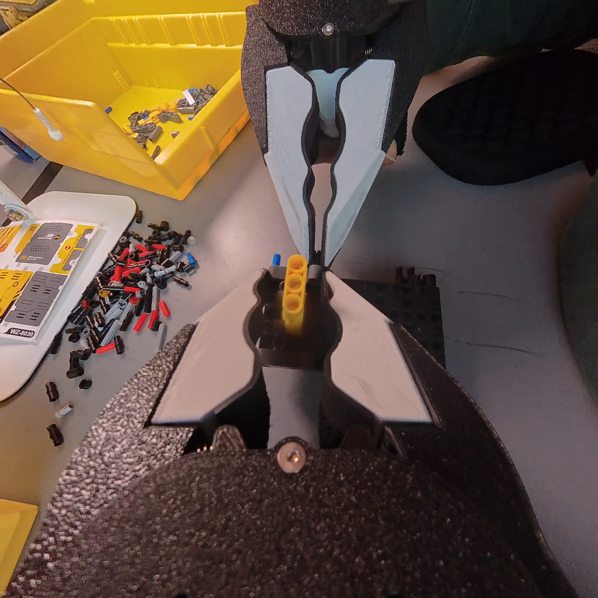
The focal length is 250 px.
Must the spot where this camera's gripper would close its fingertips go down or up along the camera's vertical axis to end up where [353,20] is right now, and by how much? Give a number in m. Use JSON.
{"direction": "up", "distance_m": 0.116}

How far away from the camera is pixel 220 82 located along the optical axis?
0.337 meters

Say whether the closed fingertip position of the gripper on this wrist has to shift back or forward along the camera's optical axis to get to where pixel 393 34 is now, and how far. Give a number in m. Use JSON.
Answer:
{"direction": "back", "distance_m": 0.035}

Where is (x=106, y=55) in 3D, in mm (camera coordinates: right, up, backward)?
(-285, 361, -372)

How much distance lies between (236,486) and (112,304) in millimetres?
241

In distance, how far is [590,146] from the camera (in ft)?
0.652

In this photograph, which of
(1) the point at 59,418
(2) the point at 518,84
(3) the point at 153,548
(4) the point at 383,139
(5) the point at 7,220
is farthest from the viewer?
(5) the point at 7,220

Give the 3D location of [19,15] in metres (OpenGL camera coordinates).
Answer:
(-0.338, 0.342, -0.303)

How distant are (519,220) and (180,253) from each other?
287mm

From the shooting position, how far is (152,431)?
0.198 ft

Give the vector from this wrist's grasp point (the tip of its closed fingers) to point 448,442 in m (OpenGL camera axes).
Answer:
(0.035, -0.048, 0.094)

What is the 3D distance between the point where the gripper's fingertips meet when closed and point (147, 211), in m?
0.224

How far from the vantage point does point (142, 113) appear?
342mm

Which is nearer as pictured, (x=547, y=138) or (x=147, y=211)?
(x=547, y=138)

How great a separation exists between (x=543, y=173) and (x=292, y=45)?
222 mm

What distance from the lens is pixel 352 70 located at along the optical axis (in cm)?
12.2

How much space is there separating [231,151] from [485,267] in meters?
0.287

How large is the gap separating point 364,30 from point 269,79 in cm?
4.9

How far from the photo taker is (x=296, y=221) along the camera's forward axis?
13.7 cm

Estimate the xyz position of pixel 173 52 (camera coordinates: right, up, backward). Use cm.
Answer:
(-16.6, 32.6, -33.1)

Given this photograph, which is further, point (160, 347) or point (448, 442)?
point (160, 347)

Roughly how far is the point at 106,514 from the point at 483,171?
0.285m

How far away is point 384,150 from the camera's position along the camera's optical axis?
0.124 m

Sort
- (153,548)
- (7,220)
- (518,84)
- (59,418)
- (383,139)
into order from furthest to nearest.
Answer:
(7,220) > (518,84) > (59,418) > (383,139) > (153,548)

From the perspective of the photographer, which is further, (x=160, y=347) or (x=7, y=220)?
(x=7, y=220)

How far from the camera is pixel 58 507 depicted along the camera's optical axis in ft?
0.160

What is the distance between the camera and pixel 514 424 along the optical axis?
0.142 m
